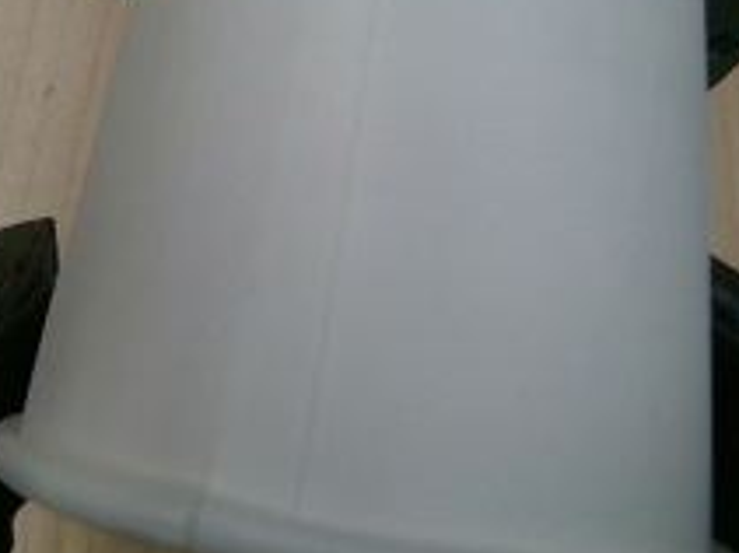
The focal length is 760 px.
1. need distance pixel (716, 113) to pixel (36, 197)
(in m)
0.167 meters
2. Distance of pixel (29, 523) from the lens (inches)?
5.5 inches
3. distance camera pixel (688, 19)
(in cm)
6.9 centimeters
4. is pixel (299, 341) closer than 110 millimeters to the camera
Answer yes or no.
yes
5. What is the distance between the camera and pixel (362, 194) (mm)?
56 millimeters
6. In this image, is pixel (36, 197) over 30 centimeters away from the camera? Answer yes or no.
no
